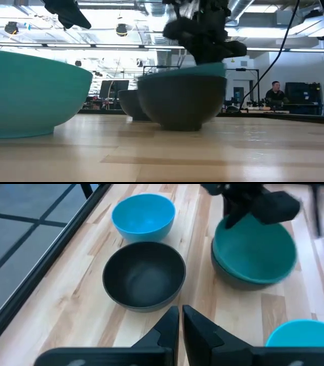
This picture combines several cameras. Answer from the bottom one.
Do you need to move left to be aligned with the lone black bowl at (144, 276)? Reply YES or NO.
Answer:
YES
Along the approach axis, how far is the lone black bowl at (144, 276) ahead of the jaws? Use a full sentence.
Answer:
In the pointing direction, the distance still to close between the jaws and the lone black bowl at (144, 276) is 26.4 centimeters.
